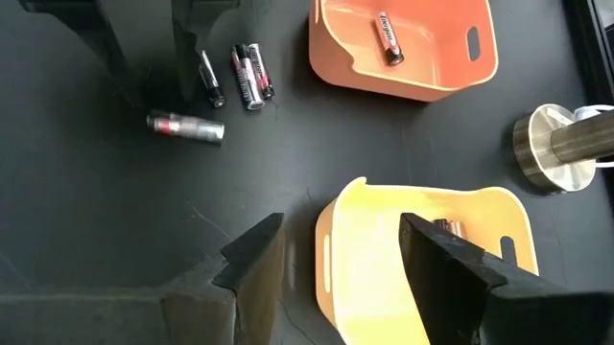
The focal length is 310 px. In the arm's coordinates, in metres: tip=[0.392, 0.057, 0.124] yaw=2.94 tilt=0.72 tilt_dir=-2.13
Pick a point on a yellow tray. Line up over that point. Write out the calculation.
Yellow tray: at (363, 291)
Spot straight below the gripper: (273, 248)
Gap right in the picture ≈ 0.066 m
Gap up in the picture ≈ -0.029 m
Picture right, in the arm's axes = (cos(yaw), sin(yaw)) = (cos(2.94), sin(2.94)) = (-0.980, 0.200)
Picture up, in the arm's axes = (-sin(yaw), cos(yaw)) = (-0.200, -0.980)
Move = gap right · picture right + gap up · picture up = 0.066 · (-0.980, 0.200) + (-0.029) · (-0.200, -0.980) = (-0.059, 0.042) m
Goal = tip + move = (0.392, 0.057) + (-0.059, 0.042) = (0.333, 0.099) m
Distance to move = √((-0.059)² + 0.042²) = 0.072 m
Lined up to begin with (within 0.02 m)? 0.072 ≥ 0.02, so no
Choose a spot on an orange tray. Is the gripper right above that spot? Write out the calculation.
Orange tray: at (444, 66)
Spot straight below the gripper: (273, 248)
Gap right in the picture ≈ 0.159 m
Gap up in the picture ≈ 0.176 m
Picture right, in the arm's axes = (cos(yaw), sin(yaw)) = (cos(2.94), sin(2.94)) = (-0.980, 0.200)
Picture up, in the arm's axes = (-sin(yaw), cos(yaw)) = (-0.200, -0.980)
Move = gap right · picture right + gap up · picture up = 0.159 · (-0.980, 0.200) + 0.176 · (-0.200, -0.980) = (-0.191, -0.141) m
Goal = tip + move = (0.392, 0.057) + (-0.191, -0.141) = (0.201, -0.084) m
Distance to move = √((-0.191)² + (-0.141)²) = 0.237 m
Lined up (within 0.02 m)? 0.237 ≥ 0.02, so no
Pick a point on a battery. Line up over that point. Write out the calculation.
Battery: at (244, 68)
Spot straight below the gripper: (273, 248)
Gap right in the picture ≈ -0.031 m
Gap up in the picture ≈ 0.128 m
Picture right, in the arm's axes = (cos(yaw), sin(yaw)) = (cos(2.94), sin(2.94)) = (-0.980, 0.200)
Picture up, in the arm's axes = (-sin(yaw), cos(yaw)) = (-0.200, -0.980)
Move = gap right · picture right + gap up · picture up = -0.031 · (-0.980, 0.200) + 0.128 · (-0.200, -0.980) = (0.005, -0.132) m
Goal = tip + move = (0.392, 0.057) + (0.005, -0.132) = (0.397, -0.075) m
Distance to move = √(0.005² + (-0.132)²) = 0.132 m
Lined up to begin with (within 0.02 m)? 0.132 ≥ 0.02, so no
